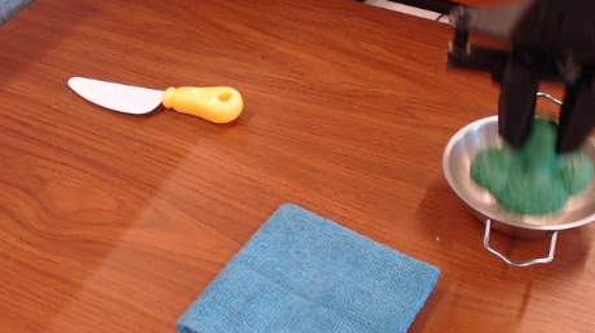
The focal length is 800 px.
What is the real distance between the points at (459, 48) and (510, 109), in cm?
3.5
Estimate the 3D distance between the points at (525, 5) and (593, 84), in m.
0.044
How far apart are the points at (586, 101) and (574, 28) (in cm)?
3.7
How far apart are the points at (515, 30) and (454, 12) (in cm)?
2.7
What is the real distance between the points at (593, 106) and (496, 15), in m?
0.057
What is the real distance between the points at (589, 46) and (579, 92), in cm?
2.5
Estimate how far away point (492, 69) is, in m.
0.351
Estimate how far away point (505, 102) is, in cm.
35.2
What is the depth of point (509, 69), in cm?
34.0
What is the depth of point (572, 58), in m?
0.322
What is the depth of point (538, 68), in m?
0.342
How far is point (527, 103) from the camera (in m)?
0.348
